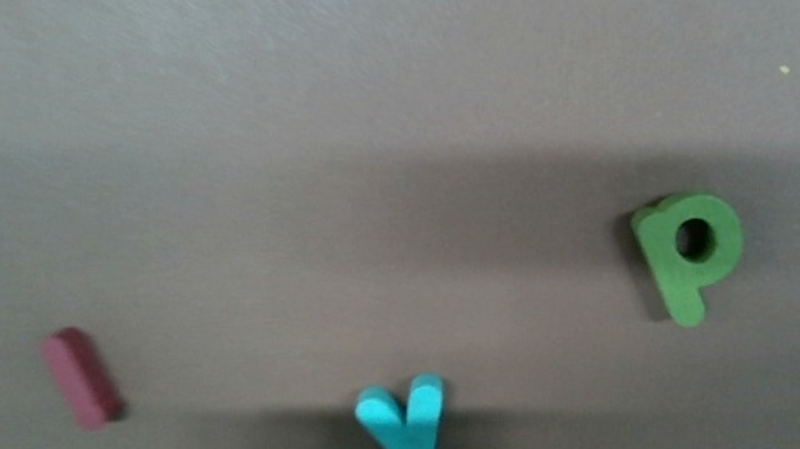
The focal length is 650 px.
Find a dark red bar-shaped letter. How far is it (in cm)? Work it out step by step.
Position in the image: (83, 375)
Endpoints: (58, 332), (106, 422)
Span in the image = √((106 - 58)² + (422 - 332)²) = 102 px
Actual span ≈ 2.8 cm
Depth = focal length × actual span / span in the image = 650 × 2.8 / 102 = 17.8 cm
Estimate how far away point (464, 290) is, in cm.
17.5
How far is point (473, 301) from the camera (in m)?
0.17
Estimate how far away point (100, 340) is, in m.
0.18
